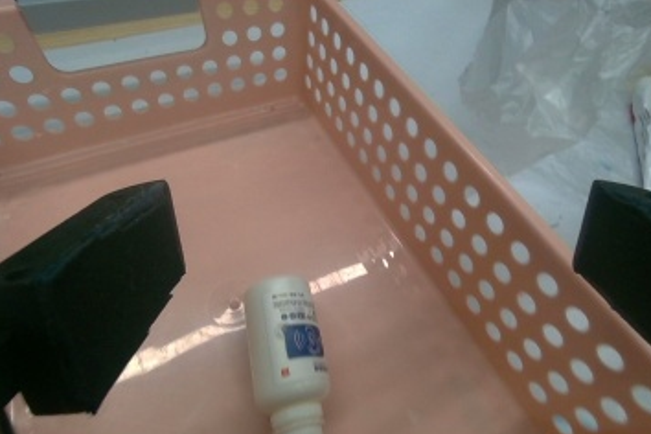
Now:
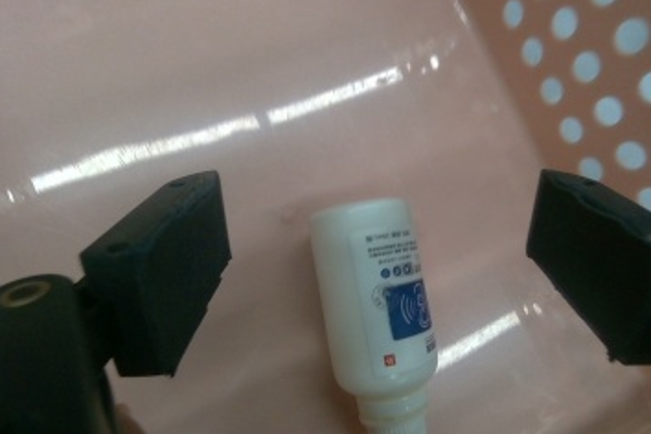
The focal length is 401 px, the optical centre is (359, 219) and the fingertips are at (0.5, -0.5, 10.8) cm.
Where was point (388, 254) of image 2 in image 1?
[287, 306]
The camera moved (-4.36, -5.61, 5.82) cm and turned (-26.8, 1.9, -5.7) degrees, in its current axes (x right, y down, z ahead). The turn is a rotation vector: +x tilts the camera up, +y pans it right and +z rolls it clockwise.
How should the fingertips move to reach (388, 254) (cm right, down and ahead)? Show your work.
Same point in image 1: (287, 306)
Lens distortion: small
With the camera's turn undone = (287, 306) rotated by (26.8, -1.9, 5.7) degrees = (273, 106)
Shift in y = 106 - 254 = -148 px
Pixels from centre = 106 - 219 = -113 px
Depth = (focal length * move down - pixels from centre * move ahead) / shift = (401 * (-5.61) - (-113) * 5.82) / (-148) = (-2249.61 - (-657.66)) / (-148) = -1591.95 / (-148) = 10.8 cm
Right of the camera = (x - centre x) * depth / focal length = (388 - 359) * 10.8 / 401 = 0.8 cm
Down from the camera = (y - centre y) * depth / focal length = (254 - 219) * 10.8 / 401 = 0.9 cm
From the fingertips = (right, down, depth) - fingertips = (0.8, 0.9, 10.8) - (0.5, -0.5, 10.8) = (0.3, 1.4, 0.0) cm
Between the fingers? maybe
